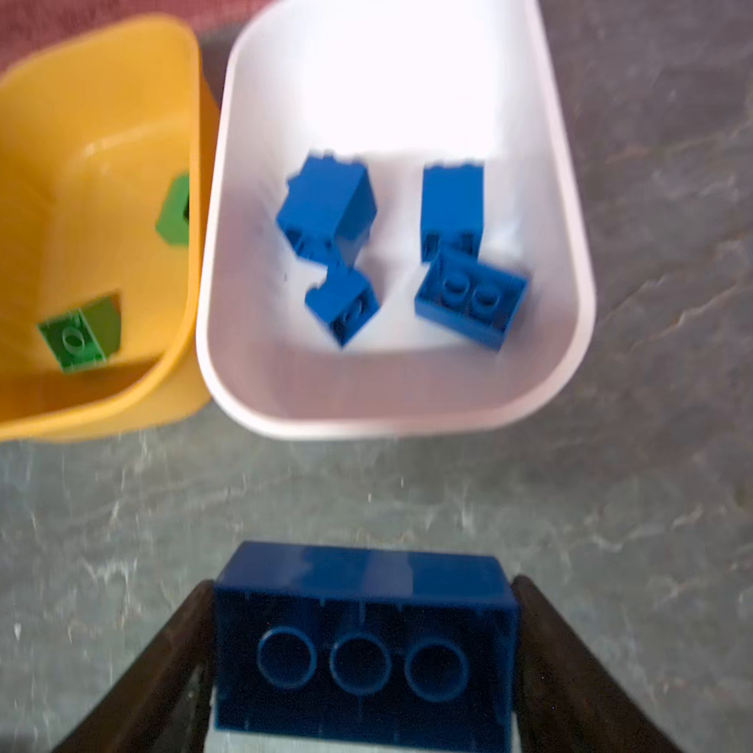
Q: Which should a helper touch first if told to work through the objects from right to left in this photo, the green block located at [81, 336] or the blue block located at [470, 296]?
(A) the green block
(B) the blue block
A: (B)
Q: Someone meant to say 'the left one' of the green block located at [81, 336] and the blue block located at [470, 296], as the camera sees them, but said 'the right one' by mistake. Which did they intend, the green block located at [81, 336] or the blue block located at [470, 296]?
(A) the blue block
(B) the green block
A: (B)
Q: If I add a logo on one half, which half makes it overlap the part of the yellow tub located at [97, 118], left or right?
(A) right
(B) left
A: (B)
